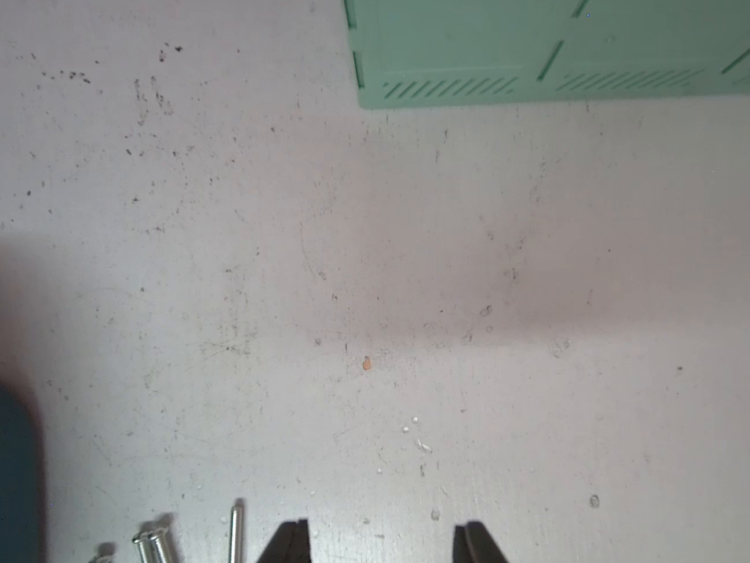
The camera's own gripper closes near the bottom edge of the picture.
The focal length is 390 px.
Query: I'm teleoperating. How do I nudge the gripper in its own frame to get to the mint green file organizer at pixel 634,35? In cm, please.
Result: 9.3 cm to the right, 11.3 cm up, 11.9 cm forward
